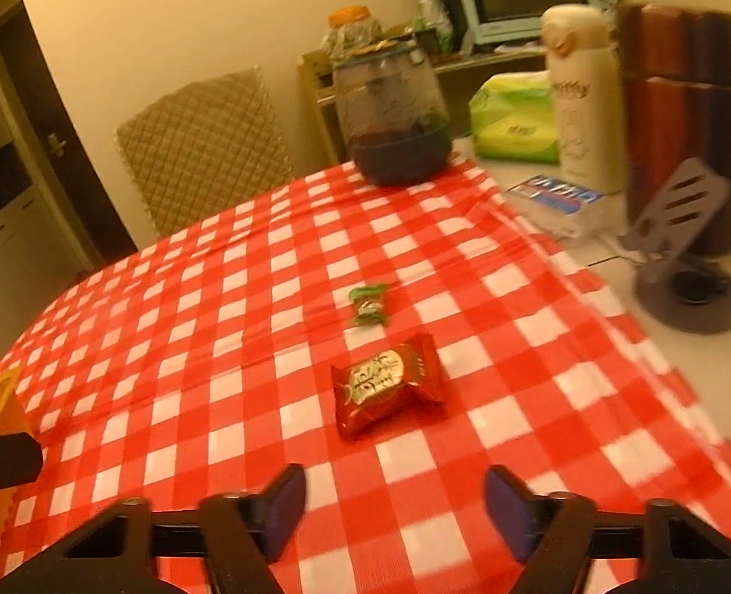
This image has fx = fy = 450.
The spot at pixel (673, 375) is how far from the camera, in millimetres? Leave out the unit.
222
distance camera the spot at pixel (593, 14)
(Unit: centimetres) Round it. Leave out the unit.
32
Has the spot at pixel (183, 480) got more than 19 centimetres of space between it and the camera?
Yes.
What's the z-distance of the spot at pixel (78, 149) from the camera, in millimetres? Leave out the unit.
2693
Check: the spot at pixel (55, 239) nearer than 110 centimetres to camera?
No.
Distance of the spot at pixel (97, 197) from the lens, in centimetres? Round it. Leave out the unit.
290
